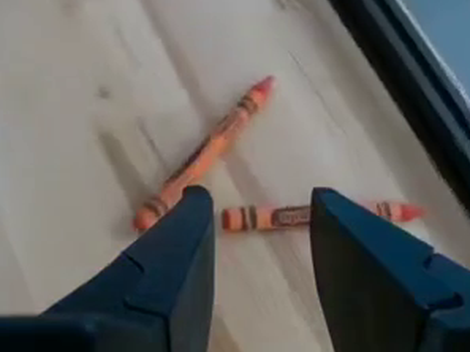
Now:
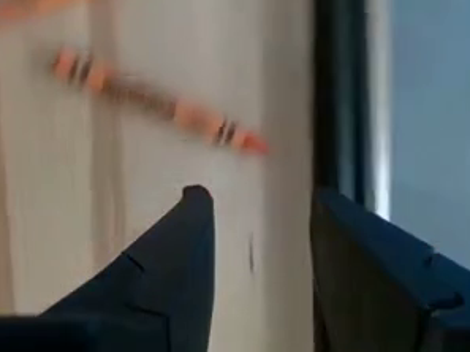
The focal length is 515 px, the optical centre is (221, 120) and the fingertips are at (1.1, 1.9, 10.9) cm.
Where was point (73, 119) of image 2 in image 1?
[260, 261]
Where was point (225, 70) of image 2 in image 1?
[352, 163]
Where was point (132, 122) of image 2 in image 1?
[305, 241]
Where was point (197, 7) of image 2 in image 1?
[303, 123]
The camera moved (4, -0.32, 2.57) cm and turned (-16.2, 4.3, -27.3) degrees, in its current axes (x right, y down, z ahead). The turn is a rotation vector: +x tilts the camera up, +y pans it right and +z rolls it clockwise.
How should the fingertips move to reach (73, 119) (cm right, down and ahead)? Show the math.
Match in image 1: (260, 261)
Lens distortion: small
With the camera's turn undone = (260, 261) rotated by (16.2, -4.3, 27.3) degrees = (189, 110)
Disparity in x = 189 − 73 = 116 px
Pixels from centre = 189 − 221 = -32 px
Depth = (focal length × move right − pixels from centre × move ahead) / disparity = (515 × 4 − (-32) × 2.57) / 116 = (2060 − (-82.24)) / 116 = 2142.24 / 116 = 18.5 cm
Right of the camera = (x − centre x) × depth / focal length = (73 − 221) × 18.5 / 515 = -5.3 cm
Down from the camera = (y − centre y) × depth / focal length = (119 − 120) × 18.5 / 515 = 0.0 cm
Offset = (right, down, depth) − fingertips = (-5.3, 0.0, 18.5) − (1.1, 1.9, 10.9) = (-6.4, -1.9, 7.6) cm
Between the fingers? no
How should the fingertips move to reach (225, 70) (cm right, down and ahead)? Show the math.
Match in image 1: (352, 163)
Lens distortion: small
With the camera's turn undone = (352, 163) rotated by (16.2, -4.3, 27.3) degrees = (313, 68)
Disparity in x = 313 − 225 = 88 px
Pixels from centre = 313 − 221 = 92 px
Depth = (focal length × move right − pixels from centre × move ahead) / disparity = (515 × 4 − 92 × 2.57) / 88 = (2060 − 236.44) / 88 = 1823.56 / 88 = 20.7 cm
Right of the camera = (x − centre x) × depth / focal length = (225 − 221) × 20.7 / 515 = 0.2 cm
Down from the camera = (y − centre y) × depth / focal length = (70 − 120) × 20.7 / 515 = -2.0 cm
Offset = (right, down, depth) − fingertips = (0.2, -2.0, 20.7) − (1.1, 1.9, 10.9) = (-0.9, -3.9, 9.8) cm
Between the fingers? no
